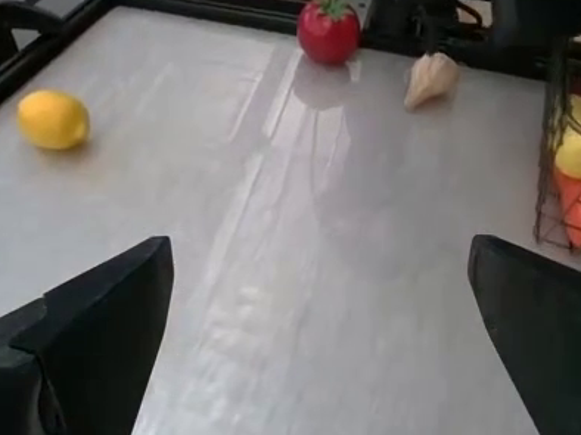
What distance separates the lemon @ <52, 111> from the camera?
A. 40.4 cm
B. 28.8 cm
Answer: A. 40.4 cm
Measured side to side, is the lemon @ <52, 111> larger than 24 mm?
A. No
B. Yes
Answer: B. Yes
